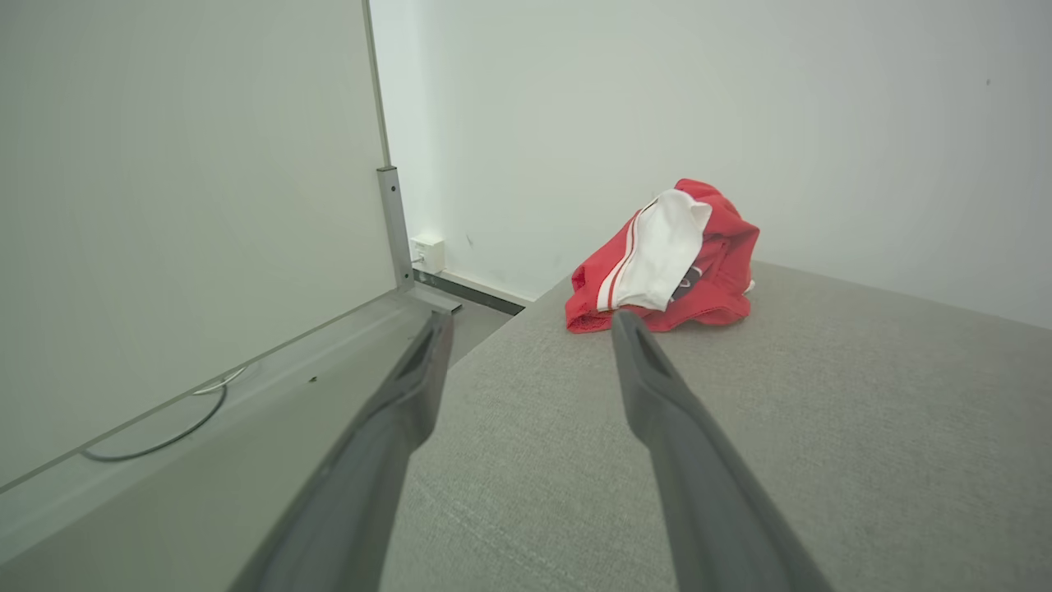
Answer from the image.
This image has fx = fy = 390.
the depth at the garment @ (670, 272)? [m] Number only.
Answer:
0.323
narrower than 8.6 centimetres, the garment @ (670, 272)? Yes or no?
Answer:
no
